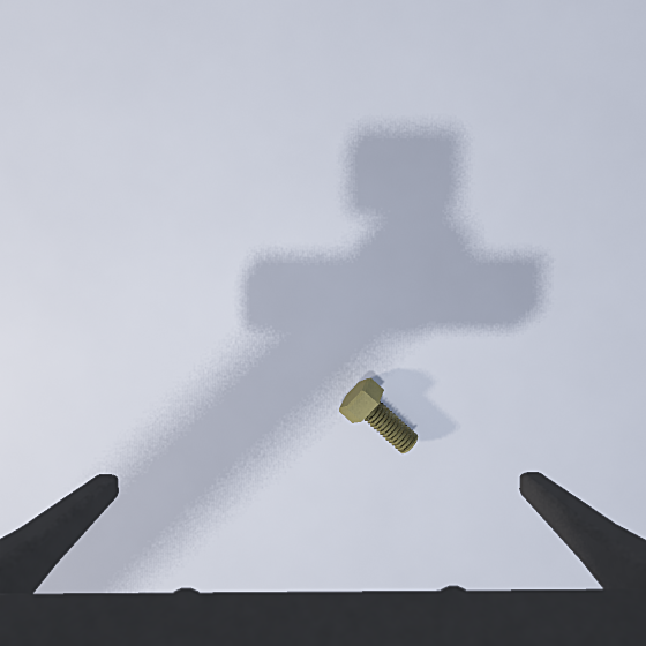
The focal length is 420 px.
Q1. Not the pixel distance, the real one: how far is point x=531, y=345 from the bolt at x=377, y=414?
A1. 10.8 centimetres

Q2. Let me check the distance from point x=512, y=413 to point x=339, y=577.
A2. 15.9 centimetres

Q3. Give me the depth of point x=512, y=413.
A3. 26.8 centimetres

